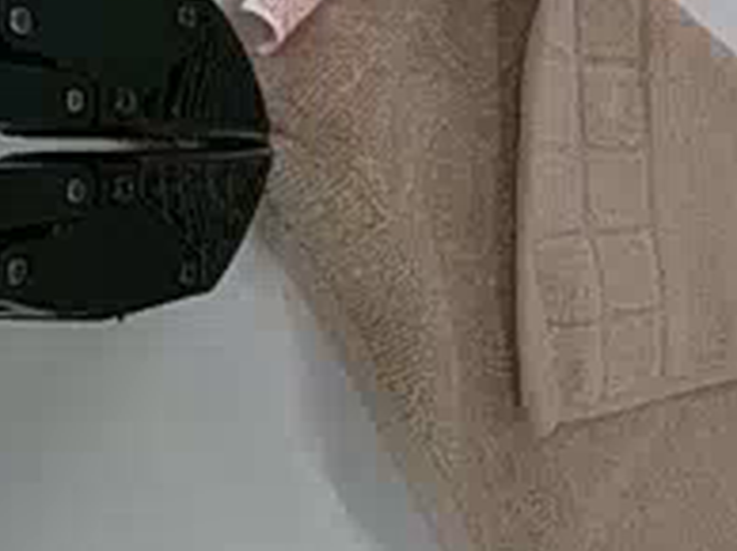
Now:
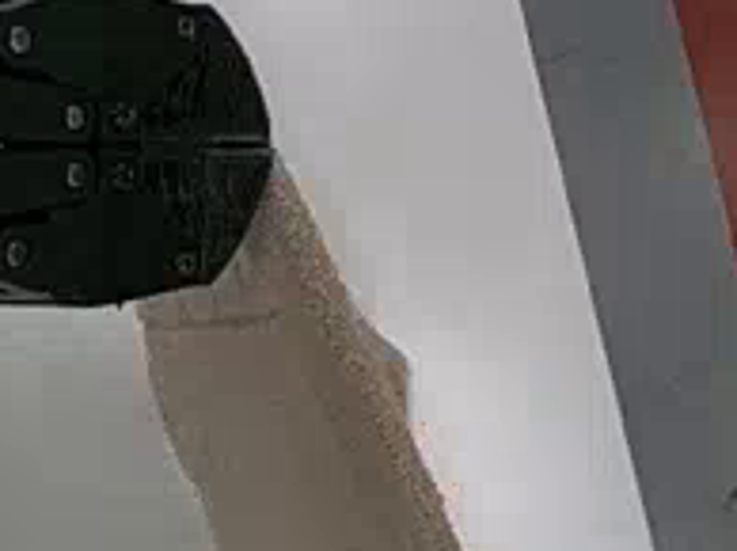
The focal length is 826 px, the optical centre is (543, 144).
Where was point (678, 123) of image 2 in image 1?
out of view
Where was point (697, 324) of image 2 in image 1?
out of view
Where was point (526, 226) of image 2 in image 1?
out of view
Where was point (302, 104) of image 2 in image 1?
out of view
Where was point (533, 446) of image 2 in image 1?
out of view
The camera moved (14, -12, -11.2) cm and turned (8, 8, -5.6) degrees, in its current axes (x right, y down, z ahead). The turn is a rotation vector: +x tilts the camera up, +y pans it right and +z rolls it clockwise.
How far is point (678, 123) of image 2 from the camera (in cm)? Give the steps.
Match in image 1: out of view, so can't triangulate
Estimated depth ~ 226.7 cm
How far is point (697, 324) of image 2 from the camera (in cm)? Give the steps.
Match in image 1: out of view, so can't triangulate
Estimated depth ~ 220.8 cm
